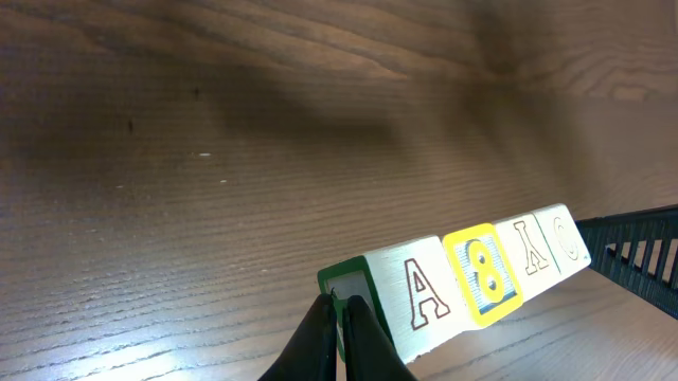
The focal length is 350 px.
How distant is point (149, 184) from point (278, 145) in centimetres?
7.5

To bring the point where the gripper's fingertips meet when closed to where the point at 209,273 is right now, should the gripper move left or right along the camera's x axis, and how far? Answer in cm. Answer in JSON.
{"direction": "left", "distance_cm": 7.3}

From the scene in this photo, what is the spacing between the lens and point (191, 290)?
18.7 cm

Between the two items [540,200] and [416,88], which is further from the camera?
[540,200]

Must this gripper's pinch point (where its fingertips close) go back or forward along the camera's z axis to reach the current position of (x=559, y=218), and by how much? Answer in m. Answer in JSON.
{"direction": "forward", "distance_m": 0.051}

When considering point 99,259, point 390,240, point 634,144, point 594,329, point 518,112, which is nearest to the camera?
point 99,259

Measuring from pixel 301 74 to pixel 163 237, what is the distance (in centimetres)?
12.9

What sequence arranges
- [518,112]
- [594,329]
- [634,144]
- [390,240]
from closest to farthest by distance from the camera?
[390,240], [518,112], [594,329], [634,144]

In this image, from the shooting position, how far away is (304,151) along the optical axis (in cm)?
22.4

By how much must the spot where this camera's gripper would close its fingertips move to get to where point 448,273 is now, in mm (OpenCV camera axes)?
(32, -9, 6)

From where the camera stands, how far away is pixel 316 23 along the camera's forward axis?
23.1cm

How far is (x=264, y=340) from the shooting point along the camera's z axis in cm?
20.7

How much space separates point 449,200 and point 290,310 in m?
0.161

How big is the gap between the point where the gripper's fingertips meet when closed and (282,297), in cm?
12.8

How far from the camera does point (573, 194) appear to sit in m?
0.403

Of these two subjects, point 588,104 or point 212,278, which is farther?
point 588,104

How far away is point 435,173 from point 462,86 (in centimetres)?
8.6

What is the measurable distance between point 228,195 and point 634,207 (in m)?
0.574

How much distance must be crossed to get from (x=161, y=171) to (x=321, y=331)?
14.7cm

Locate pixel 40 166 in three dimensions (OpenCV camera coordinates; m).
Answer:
(-0.137, -0.011, 0.155)

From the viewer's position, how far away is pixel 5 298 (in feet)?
0.487

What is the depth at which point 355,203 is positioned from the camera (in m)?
0.244

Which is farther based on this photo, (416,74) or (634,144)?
(634,144)

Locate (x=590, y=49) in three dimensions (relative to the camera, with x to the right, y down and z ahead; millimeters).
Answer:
(319, -182, 436)

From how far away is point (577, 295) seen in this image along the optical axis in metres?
0.404

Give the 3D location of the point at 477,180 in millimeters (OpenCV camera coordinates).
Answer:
(124, -10, 312)

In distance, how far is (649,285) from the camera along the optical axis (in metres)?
0.141
